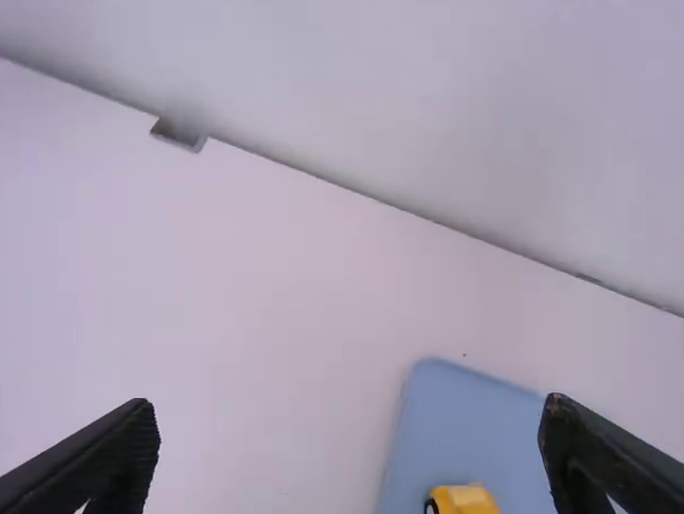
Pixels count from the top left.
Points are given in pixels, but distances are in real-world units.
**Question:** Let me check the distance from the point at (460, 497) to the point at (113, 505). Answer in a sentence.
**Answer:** The point at (113, 505) lies at a distance from the point at (460, 497) of about 37.7 cm.

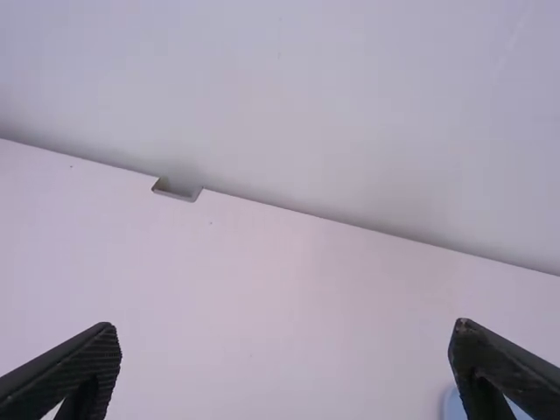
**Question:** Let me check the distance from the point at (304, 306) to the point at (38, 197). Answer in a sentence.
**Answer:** The point at (38, 197) lies at a distance from the point at (304, 306) of about 36.5 cm.

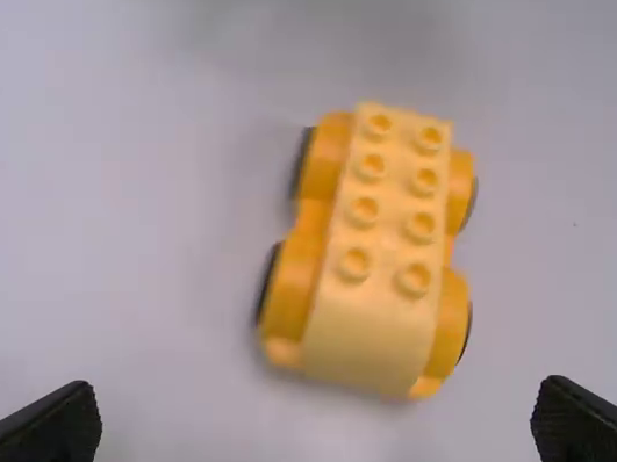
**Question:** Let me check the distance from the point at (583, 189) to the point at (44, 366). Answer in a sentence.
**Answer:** The point at (44, 366) lies at a distance from the point at (583, 189) of about 21.5 cm.

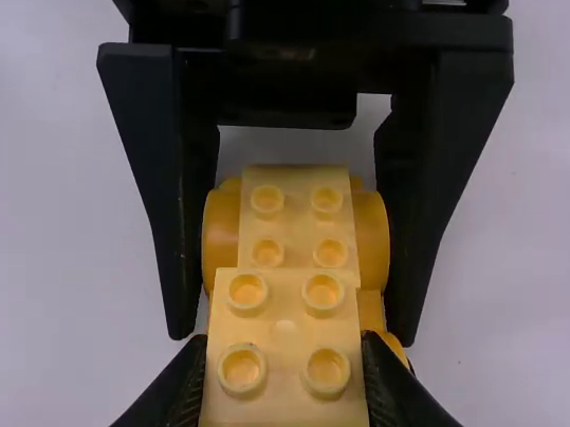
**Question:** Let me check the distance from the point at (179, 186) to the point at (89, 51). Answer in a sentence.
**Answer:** The point at (89, 51) lies at a distance from the point at (179, 186) of about 14.5 cm.

